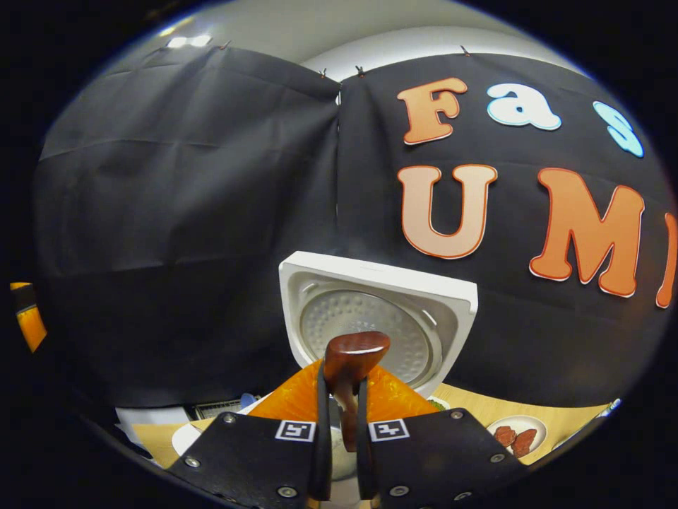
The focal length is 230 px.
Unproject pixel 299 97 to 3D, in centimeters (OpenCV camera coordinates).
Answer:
(-16.4, -74.6, 71.8)

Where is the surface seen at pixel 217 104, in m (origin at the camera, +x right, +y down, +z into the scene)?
(-0.382, -0.538, 0.478)

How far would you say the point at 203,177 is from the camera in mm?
514

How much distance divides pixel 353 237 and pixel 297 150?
0.44 m

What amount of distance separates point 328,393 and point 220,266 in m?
0.60

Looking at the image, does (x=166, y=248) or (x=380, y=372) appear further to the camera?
(x=166, y=248)

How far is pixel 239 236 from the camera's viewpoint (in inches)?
24.66

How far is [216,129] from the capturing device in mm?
507

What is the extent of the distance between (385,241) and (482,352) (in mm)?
540

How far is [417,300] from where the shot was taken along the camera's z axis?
192mm

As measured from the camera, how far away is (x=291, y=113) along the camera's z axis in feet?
2.31

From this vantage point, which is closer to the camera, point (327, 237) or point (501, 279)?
point (501, 279)

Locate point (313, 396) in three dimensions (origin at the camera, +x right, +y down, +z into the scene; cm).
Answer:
(-1.2, 7.7, 8.8)

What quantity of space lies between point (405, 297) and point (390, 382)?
0.11m

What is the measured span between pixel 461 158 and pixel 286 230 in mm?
619

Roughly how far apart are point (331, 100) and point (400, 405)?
3.896ft

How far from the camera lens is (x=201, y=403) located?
1.971 feet

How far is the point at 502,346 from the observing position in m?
0.47

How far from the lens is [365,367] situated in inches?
3.77

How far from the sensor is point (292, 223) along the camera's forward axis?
2.501 feet

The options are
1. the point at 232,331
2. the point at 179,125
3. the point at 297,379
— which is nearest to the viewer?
the point at 297,379

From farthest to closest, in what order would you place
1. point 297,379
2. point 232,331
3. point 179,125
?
point 232,331, point 179,125, point 297,379

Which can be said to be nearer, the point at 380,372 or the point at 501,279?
the point at 380,372
